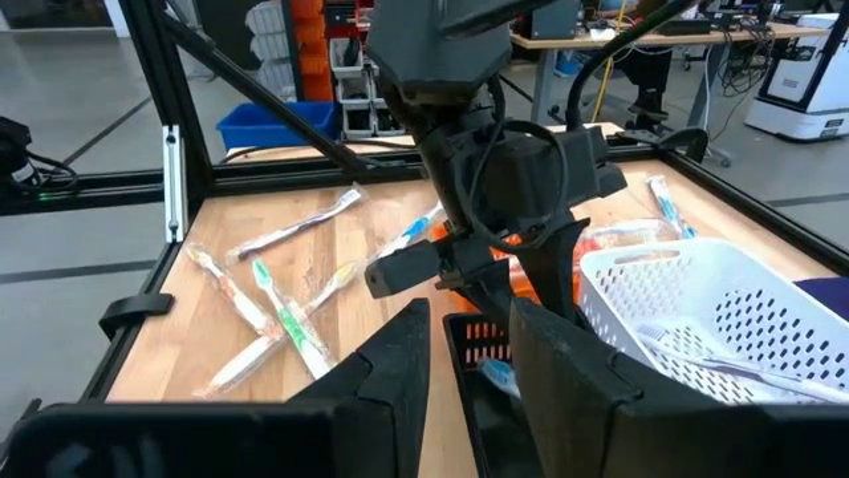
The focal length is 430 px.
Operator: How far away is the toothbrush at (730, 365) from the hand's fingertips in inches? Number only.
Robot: 11.5
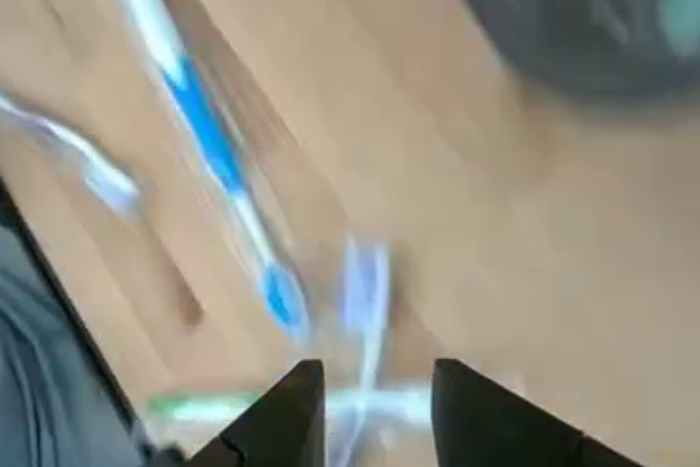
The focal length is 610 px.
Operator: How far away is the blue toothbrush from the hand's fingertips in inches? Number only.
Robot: 6.9
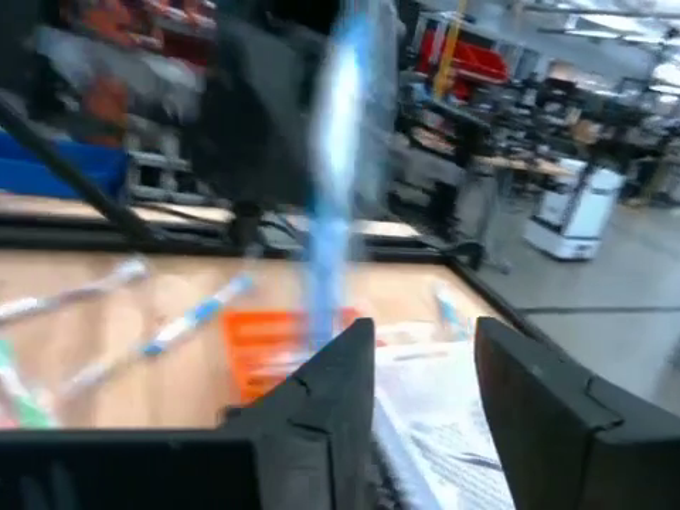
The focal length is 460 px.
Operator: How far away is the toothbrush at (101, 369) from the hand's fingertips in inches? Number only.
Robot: 16.1
